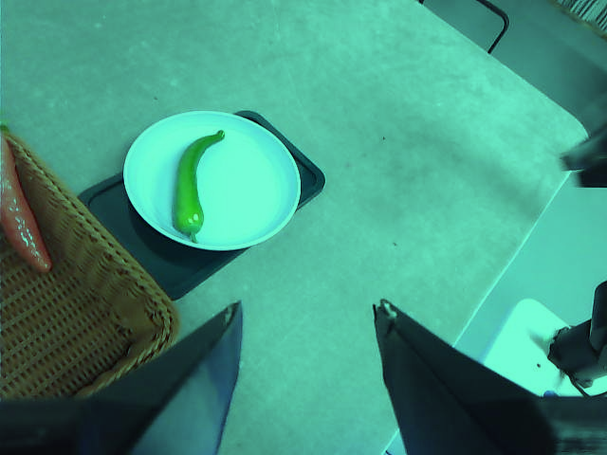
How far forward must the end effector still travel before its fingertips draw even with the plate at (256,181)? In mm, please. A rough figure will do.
~419 mm.
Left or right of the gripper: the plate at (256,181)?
Left.
